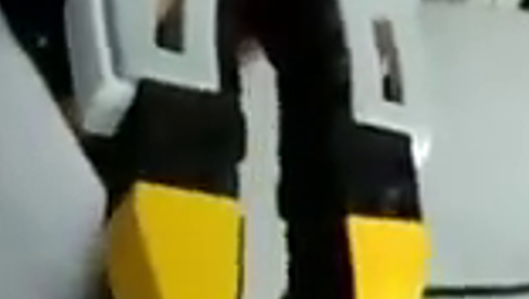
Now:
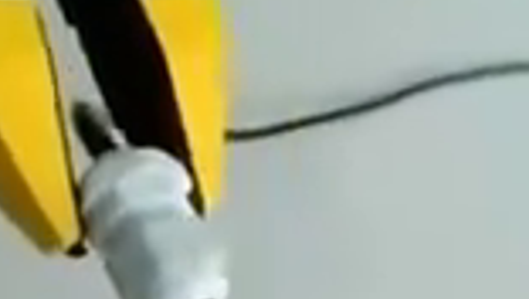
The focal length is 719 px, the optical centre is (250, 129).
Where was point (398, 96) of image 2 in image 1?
out of view
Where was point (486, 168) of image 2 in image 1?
out of view
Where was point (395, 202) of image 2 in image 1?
out of view
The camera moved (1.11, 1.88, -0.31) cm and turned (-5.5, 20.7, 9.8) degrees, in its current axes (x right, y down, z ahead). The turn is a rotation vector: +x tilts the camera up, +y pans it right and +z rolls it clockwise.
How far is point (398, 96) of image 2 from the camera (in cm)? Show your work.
Same point in image 1: out of view, so can't triangulate
Depth by eye ≈ 46.7 cm
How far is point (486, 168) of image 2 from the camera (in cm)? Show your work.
Same point in image 1: out of view, so can't triangulate
Depth by eye ≈ 42.7 cm
